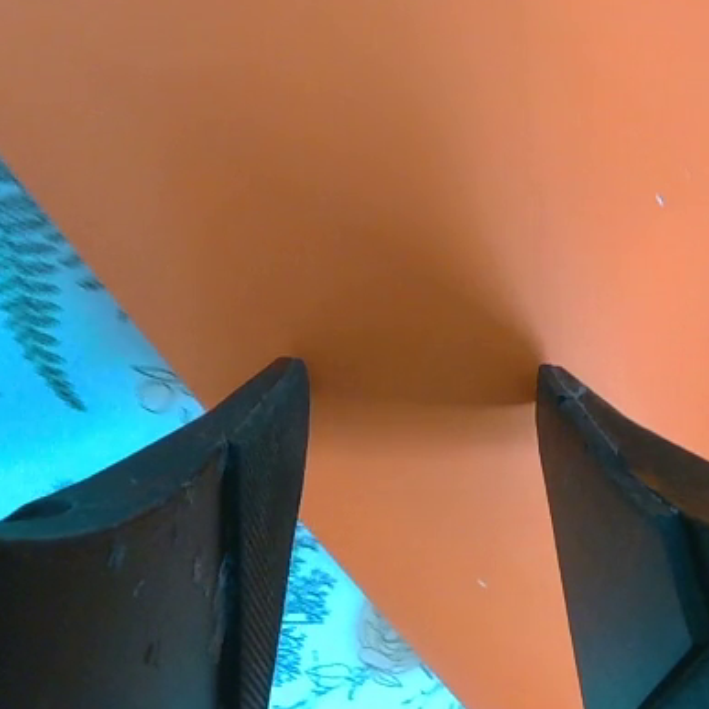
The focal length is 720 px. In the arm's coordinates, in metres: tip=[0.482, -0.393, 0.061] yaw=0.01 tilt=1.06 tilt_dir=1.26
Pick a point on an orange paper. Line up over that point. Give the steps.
Orange paper: pixel (664, 141)
Spot straight below the gripper: (399, 374)
Offset right in the picture ≈ 0.047 m
Offset up in the picture ≈ 0.051 m
Picture right, in the arm's axes = (cos(yaw), sin(yaw)) = (cos(0.01), sin(0.01)) = (1.000, 0.010)
Picture up, in the arm's axes = (-sin(yaw), cos(yaw)) = (-0.010, 1.000)
Move = offset right · picture right + offset up · picture up = 0.047 · (1.000, 0.010) + 0.051 · (-0.010, 1.000) = (0.046, 0.051) m
Goal = tip + move = (0.482, -0.393) + (0.046, 0.051) = (0.528, -0.342) m
Distance to move = √(0.046² + 0.051²) = 0.069 m
Lined up already (within 0.02 m)? 0.069 ≥ 0.02, so no
